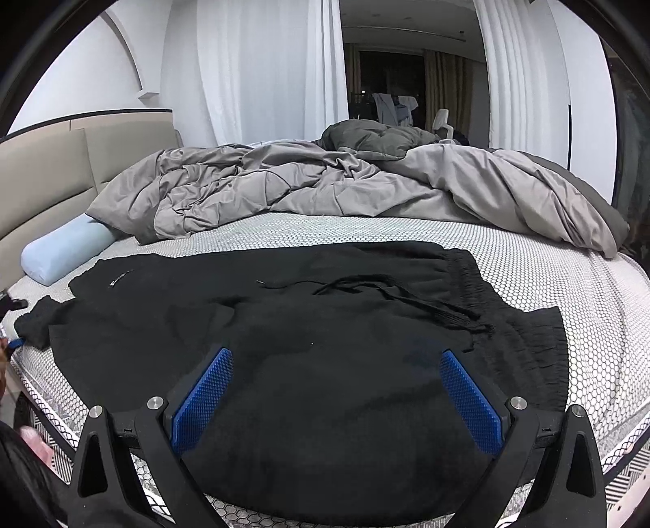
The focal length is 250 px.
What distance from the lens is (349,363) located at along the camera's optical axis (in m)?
0.17

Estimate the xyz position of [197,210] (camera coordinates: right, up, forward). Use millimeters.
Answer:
(-440, 217, 708)

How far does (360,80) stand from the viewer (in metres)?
3.29

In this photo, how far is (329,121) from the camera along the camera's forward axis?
172.0 centimetres

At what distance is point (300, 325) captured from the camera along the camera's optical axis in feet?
0.68

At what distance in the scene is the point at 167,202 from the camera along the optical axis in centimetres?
72.1

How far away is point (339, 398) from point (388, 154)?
2.449 feet

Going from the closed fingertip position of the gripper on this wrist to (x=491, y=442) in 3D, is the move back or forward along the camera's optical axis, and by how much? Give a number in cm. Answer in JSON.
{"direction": "back", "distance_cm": 7.6}

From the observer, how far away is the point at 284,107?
1665 millimetres

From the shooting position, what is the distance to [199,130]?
1642 millimetres

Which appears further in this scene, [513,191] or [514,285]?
[513,191]

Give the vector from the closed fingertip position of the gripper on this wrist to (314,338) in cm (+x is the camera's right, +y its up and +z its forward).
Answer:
(-1.5, -1.2, 6.5)

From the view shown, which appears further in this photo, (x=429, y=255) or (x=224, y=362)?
(x=429, y=255)

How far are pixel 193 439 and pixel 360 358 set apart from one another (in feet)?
0.44

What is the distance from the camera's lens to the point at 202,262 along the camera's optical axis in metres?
0.40

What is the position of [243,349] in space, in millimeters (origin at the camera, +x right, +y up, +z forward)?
(-68, -56, 177)

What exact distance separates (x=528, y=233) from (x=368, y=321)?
1.808 ft

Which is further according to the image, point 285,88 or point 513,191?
point 285,88

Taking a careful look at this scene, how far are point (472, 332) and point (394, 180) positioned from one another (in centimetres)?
57.0

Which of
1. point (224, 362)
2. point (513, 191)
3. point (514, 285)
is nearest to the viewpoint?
point (224, 362)

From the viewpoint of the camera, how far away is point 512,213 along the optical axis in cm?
47.3

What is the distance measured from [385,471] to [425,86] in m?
5.53

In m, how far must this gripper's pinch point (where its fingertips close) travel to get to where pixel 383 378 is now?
0.06

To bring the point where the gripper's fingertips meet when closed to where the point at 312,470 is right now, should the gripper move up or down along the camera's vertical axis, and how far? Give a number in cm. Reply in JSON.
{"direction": "down", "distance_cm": 6.8}

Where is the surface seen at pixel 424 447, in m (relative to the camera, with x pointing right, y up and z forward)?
(0.052, -0.096, 0.109)

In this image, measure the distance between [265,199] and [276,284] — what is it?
53.1cm

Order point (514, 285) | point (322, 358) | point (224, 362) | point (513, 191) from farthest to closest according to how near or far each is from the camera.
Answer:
point (513, 191), point (514, 285), point (322, 358), point (224, 362)
